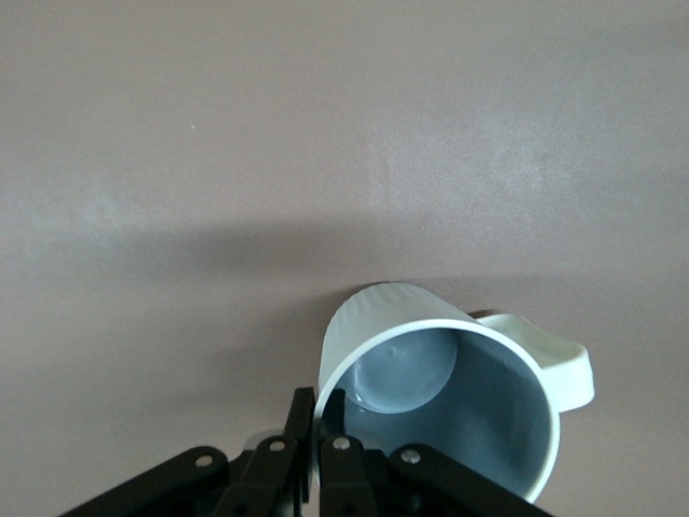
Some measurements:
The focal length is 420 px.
* **cup position in the image:** (x=452, y=400)
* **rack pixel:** No rack in this image
* **the surface at (x=225, y=163) z-depth:** 233 millimeters
